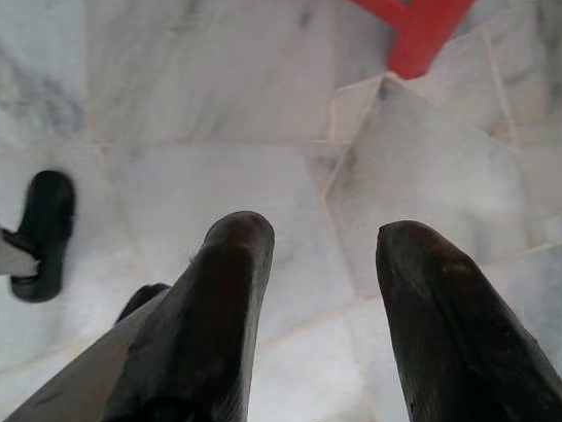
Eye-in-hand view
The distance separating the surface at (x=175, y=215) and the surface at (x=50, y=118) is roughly 23 cm.
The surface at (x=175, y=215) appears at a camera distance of 62 cm.
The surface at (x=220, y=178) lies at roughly 62 cm from the camera.
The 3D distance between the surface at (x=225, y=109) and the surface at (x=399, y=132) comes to 26 cm.
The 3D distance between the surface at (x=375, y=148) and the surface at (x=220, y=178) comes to 24 cm.
